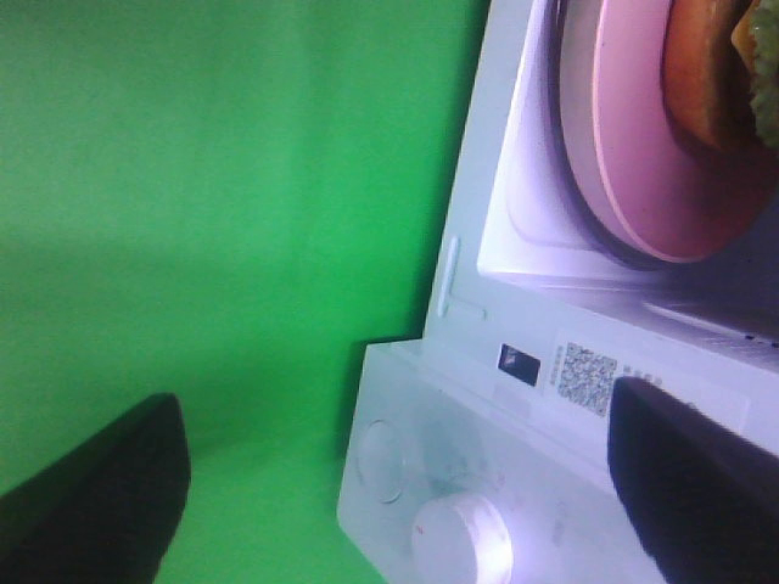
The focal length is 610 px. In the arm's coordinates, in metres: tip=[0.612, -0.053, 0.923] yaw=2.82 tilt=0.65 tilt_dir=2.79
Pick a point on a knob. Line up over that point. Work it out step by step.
Knob: at (461, 535)
Going straight down, the gripper lands at: (139, 233)
Offset right in the image ≈ 0.061 m
Offset up in the image ≈ -0.092 m
Image right, in the arm's axes = (cos(yaw), sin(yaw)) = (cos(2.82), sin(2.82)) = (-0.949, 0.316)
Image up, in the arm's axes = (-sin(yaw), cos(yaw)) = (-0.316, -0.949)
Move = offset right · image right + offset up · image up = 0.061 · (-0.949, 0.316) + (-0.092) · (-0.316, -0.949) = (-0.029, 0.107) m
Goal = tip + move = (0.612, -0.053) + (-0.029, 0.107) = (0.583, 0.054) m
Length of the move = √((-0.029)² + 0.107²) = 0.111 m
Already lined up (within 0.02 m)? 0.111 ≥ 0.02, so no
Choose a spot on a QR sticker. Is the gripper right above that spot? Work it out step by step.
QR sticker: at (590, 378)
Going straight down, the gripper lands at: (139, 233)
Offset right in the image ≈ 0.095 m
Offset up in the image ≈ -0.031 m
Image right, in the arm's axes = (cos(yaw), sin(yaw)) = (cos(2.82), sin(2.82)) = (-0.949, 0.316)
Image up, in the arm's axes = (-sin(yaw), cos(yaw)) = (-0.316, -0.949)
Move = offset right · image right + offset up · image up = 0.095 · (-0.949, 0.316) + (-0.031) · (-0.316, -0.949) = (-0.080, 0.059) m
Goal = tip + move = (0.612, -0.053) + (-0.080, 0.059) = (0.532, 0.006) m
Length of the move = √((-0.080)² + 0.059²) = 0.099 m
Lined up (within 0.02 m)? 0.099 ≥ 0.02, so no
